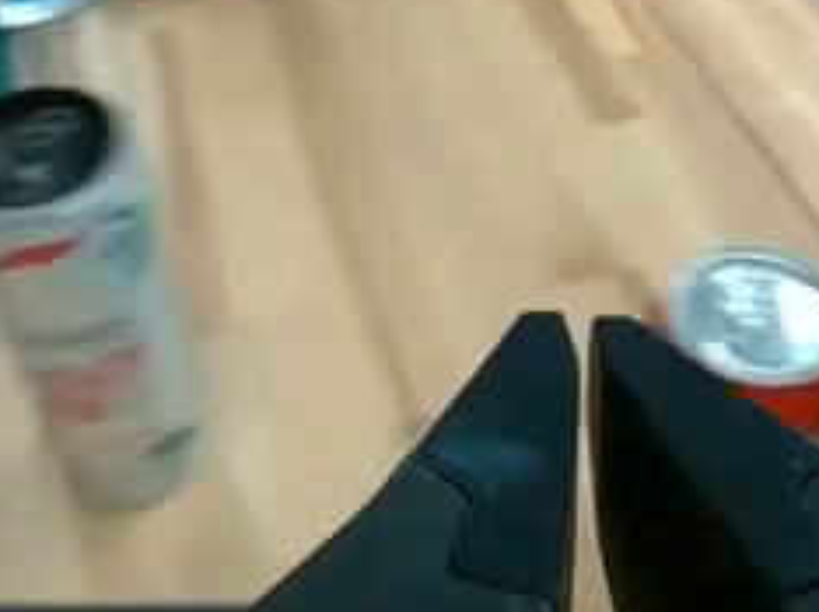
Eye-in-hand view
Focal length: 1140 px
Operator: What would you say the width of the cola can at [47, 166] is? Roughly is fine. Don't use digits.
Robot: two inches
